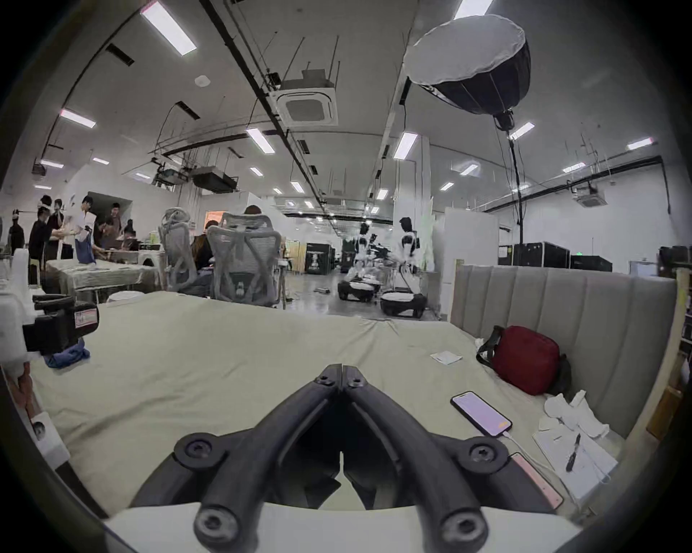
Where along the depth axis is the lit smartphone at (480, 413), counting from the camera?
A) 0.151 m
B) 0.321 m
B)

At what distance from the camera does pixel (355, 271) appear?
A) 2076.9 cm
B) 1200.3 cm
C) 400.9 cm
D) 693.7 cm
C)

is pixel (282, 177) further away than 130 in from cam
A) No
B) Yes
B)

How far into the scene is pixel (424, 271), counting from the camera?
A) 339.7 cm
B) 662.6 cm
A)

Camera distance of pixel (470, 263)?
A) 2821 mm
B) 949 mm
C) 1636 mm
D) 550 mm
A)

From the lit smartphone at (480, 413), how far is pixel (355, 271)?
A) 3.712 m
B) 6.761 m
A)

